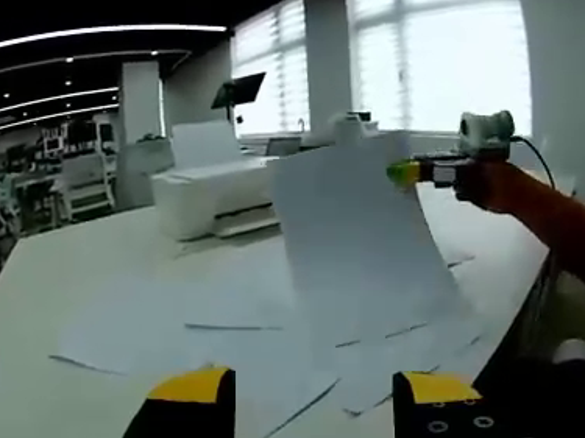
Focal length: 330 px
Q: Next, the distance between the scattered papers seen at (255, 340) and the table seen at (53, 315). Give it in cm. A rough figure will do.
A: About 35 cm apart.
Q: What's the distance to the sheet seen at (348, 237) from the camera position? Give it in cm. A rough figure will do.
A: It's about 47 cm away.
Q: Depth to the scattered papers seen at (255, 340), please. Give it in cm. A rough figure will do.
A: It's 37 cm away.
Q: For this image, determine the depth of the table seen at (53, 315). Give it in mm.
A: It's about 410 mm away.
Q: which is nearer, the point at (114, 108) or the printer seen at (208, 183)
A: That's the printer seen at (208, 183).
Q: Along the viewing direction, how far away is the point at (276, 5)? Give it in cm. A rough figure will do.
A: Roughly 363 cm.
